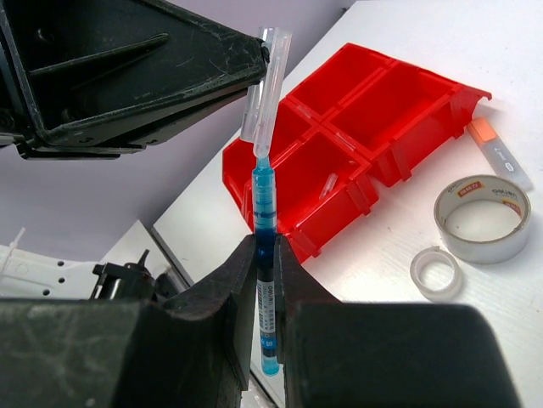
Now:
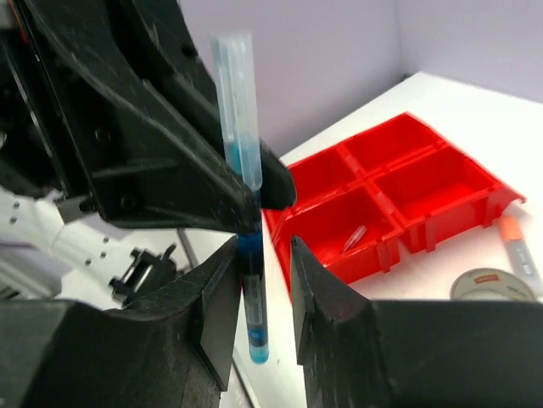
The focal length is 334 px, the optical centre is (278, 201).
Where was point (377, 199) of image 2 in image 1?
[336, 140]
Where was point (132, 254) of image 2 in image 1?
[95, 272]
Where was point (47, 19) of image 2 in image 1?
out of view
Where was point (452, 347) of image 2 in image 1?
on the gripper
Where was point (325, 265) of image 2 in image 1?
[299, 224]
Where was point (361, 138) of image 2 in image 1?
[307, 84]
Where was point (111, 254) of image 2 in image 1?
[70, 277]
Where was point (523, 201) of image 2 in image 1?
[488, 97]
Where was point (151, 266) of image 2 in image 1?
[119, 279]
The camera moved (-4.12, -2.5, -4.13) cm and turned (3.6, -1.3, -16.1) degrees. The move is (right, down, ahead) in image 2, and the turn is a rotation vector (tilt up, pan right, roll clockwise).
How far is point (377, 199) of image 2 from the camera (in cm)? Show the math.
Match in image 1: (336, 140)
Lens distortion: small
With the camera's turn undone = (336, 140) rotated by (-3.6, 1.3, 16.1) degrees = (355, 180)
Parallax in x = 355 - 377 = -22 px
Pixels from centre = 355 - 278 = 77 px
Depth = (focal length · move right - pixels from centre · move ahead) / parallax = (334 · (-4.12) - 77 · (-4.13)) / (-22) = (-1376.08 - (-318.01)) / (-22) = -1058.07 / (-22) = 48.1 cm
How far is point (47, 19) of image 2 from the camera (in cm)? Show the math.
Match in image 1: out of view, so can't triangulate
Depth ≈ 11.0 cm
